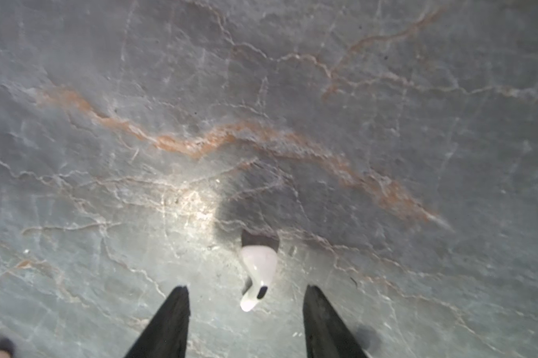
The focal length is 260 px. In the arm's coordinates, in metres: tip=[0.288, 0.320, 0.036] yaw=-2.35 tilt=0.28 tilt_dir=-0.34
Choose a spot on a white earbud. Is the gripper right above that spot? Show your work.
White earbud: at (258, 255)
Where the gripper would land: (250, 269)
Offset right in the image ≈ 0.004 m
Offset up in the image ≈ 0.006 m
Image right, in the arm's axes = (cos(yaw), sin(yaw)) = (cos(-2.35), sin(-2.35)) = (-0.703, -0.711)
Image up, in the arm's axes = (-sin(yaw), cos(yaw)) = (0.711, -0.703)
Move = offset right · image right + offset up · image up = 0.004 · (-0.703, -0.711) + 0.006 · (0.711, -0.703) = (0.001, -0.007) m
Target = tip + move = (0.288, 0.320) + (0.001, -0.007) = (0.289, 0.313) m
Distance to move = √(0.001² + (-0.007)²) = 0.007 m
Lined up (within 0.02 m)? 0.007 < 0.02, so yes
